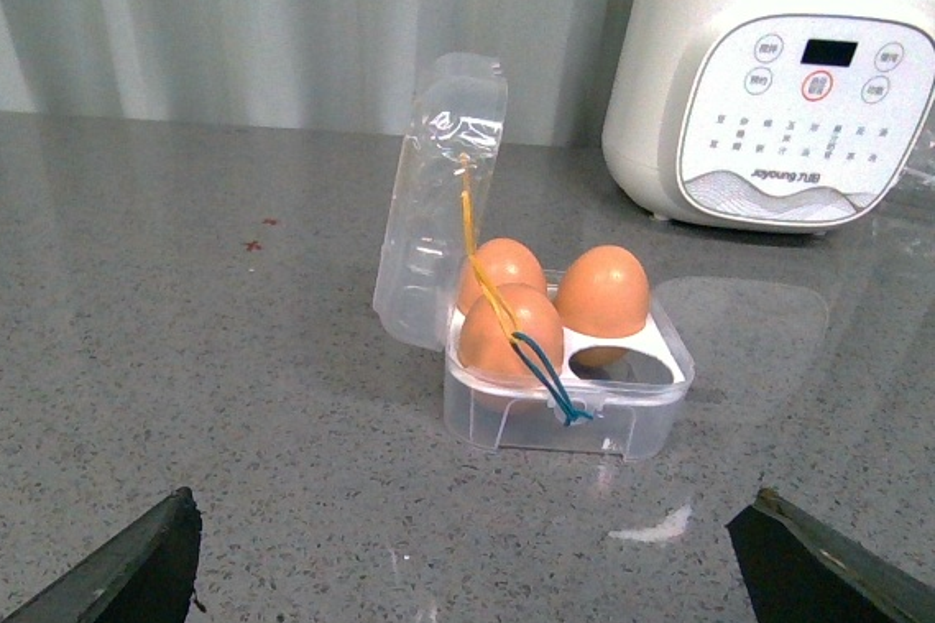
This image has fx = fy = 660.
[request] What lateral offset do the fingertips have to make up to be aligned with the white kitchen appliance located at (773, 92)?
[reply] About 23 cm to the right.
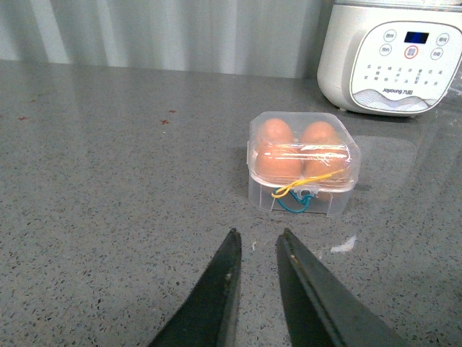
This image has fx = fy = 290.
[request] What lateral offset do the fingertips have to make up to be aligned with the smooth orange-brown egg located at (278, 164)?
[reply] About 3 cm to the right.
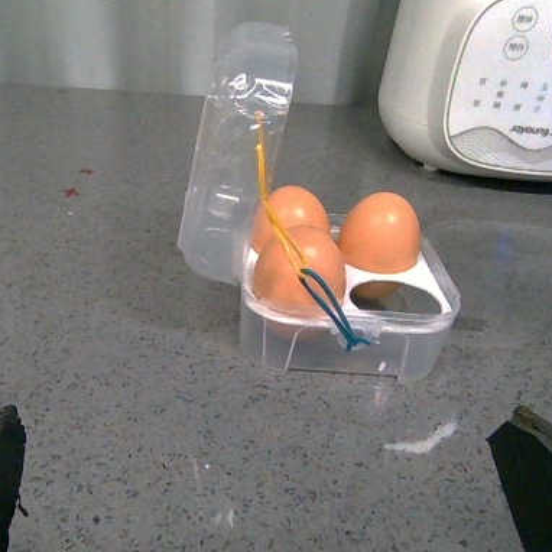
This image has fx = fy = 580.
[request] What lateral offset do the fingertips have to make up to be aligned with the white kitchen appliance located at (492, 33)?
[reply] About 20 cm to the right.
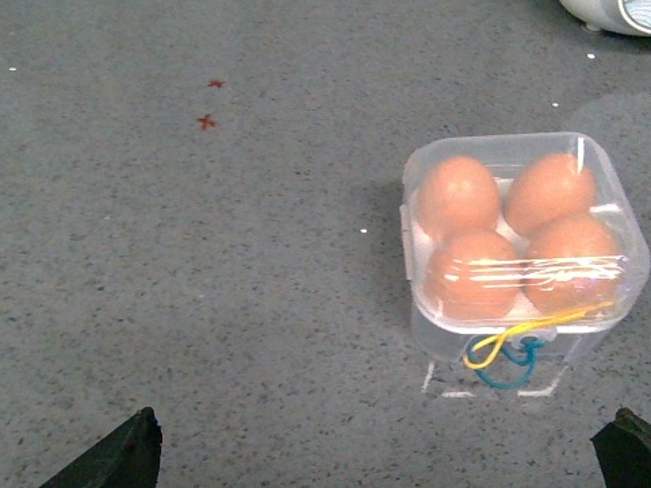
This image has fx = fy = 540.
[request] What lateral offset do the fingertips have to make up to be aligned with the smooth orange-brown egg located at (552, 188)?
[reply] About 10 cm to the right.
